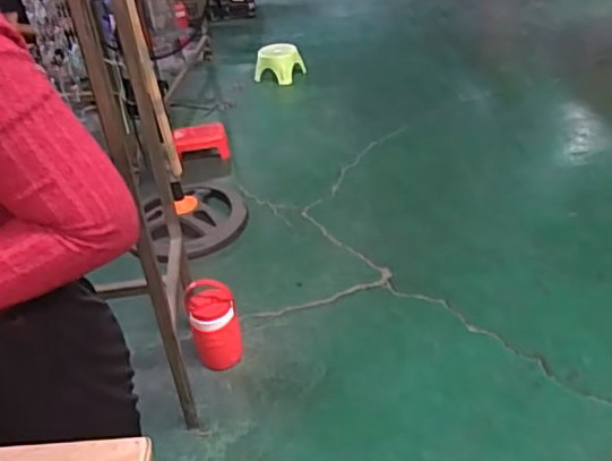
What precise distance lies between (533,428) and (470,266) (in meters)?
0.65

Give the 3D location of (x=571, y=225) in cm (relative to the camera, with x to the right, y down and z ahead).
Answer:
(95.2, -1.6, 225.3)

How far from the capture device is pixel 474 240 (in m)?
2.23

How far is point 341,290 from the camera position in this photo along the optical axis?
2.02 metres

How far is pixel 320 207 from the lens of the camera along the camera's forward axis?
8.190ft

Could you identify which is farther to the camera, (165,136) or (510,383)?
(165,136)

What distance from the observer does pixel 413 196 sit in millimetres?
2532

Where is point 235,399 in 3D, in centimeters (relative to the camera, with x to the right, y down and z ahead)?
(-18.9, 45.5, 169.8)

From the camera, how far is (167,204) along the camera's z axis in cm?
172.4

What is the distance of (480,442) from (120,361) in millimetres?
1025

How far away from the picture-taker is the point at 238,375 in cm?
177.9

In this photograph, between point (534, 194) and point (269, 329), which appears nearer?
point (269, 329)

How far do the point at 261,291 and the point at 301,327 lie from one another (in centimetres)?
22.7

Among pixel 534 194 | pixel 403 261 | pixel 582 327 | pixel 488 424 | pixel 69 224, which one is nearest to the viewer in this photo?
pixel 69 224

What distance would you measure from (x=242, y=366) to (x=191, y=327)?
18.9cm

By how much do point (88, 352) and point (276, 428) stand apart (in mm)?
972

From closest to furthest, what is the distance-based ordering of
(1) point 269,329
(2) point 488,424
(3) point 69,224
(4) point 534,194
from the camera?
(3) point 69,224
(2) point 488,424
(1) point 269,329
(4) point 534,194

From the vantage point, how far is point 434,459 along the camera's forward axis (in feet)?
4.87

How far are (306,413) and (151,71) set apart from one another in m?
1.28

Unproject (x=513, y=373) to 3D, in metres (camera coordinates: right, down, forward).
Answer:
(0.560, 0.386, 1.698)

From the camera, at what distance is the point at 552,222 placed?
2.28m

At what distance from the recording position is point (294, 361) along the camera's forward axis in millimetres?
1796

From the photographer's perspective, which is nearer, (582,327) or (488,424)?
(488,424)
